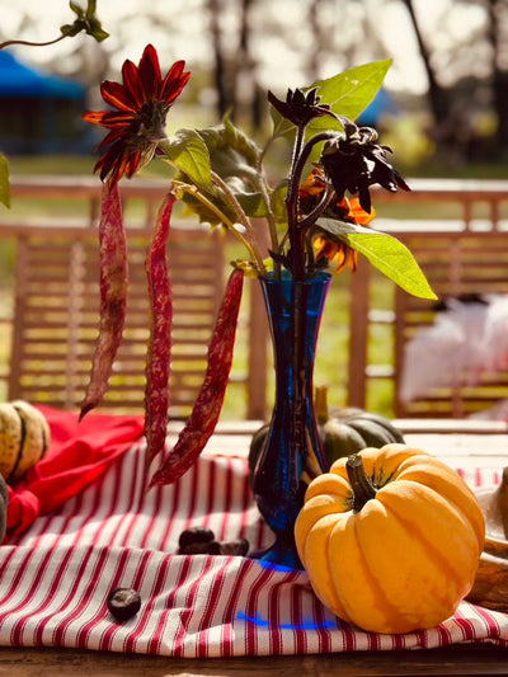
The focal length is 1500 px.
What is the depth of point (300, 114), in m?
0.961
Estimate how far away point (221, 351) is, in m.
1.019
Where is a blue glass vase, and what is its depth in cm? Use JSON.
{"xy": [291, 410], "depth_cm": 104.2}
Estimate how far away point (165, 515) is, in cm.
120.6
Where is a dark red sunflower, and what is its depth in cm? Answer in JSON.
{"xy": [136, 114], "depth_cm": 97.3}
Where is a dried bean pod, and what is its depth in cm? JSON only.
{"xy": [158, 334], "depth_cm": 99.6}
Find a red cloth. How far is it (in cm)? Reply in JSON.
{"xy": [69, 461], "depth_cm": 127.4}
